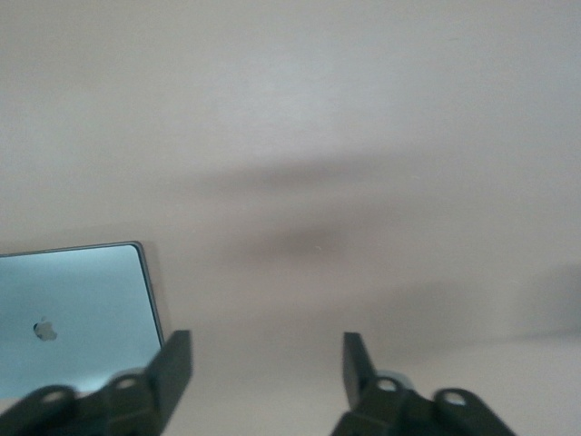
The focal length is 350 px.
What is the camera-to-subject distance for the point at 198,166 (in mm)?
429

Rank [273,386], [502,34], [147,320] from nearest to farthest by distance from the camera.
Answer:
[502,34], [147,320], [273,386]

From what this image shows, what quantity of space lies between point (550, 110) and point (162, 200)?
0.479 meters

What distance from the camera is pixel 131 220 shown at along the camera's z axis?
1.463 ft

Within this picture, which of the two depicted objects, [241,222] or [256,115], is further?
[241,222]

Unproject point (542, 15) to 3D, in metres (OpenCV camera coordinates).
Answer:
(0.276, -0.225, 0.386)

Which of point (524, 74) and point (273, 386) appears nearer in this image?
point (524, 74)

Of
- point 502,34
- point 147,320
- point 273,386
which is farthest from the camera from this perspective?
point 273,386

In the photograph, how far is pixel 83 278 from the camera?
0.455 m

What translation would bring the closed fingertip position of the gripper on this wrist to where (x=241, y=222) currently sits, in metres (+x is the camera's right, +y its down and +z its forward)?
(-0.054, -0.055, 0.282)

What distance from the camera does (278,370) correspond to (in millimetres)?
497

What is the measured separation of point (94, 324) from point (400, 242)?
42.4 cm

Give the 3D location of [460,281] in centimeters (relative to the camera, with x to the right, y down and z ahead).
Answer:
(22.2, 8.2, 46.3)

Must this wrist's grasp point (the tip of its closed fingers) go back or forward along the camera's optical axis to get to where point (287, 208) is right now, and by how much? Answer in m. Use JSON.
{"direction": "forward", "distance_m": 0.277}

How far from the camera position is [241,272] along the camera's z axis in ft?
1.515

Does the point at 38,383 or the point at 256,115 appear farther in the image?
the point at 38,383

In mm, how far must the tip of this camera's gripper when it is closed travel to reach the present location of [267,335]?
337

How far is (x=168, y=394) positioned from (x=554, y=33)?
507 mm

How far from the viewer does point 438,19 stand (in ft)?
1.272

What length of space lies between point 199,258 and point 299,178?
0.166 metres

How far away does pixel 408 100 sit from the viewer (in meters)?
0.409

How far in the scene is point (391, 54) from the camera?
15.62 inches

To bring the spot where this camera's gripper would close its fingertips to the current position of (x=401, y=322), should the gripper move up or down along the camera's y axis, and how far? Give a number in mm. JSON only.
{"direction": "down", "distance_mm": 82}

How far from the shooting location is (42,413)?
0.313 feet

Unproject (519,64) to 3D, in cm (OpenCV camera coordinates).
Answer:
(26.0, -17.7, 39.8)

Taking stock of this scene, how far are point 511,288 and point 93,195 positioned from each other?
556 mm

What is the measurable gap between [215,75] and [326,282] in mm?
288
